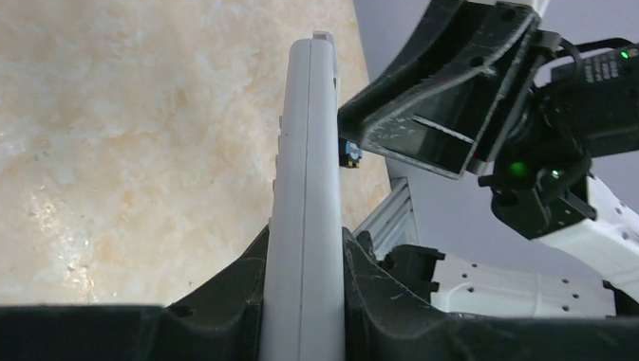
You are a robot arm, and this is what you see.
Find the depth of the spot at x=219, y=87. 443 mm
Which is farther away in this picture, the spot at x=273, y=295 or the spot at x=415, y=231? The spot at x=415, y=231
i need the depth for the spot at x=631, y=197 666 mm
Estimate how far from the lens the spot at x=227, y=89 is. 452 mm
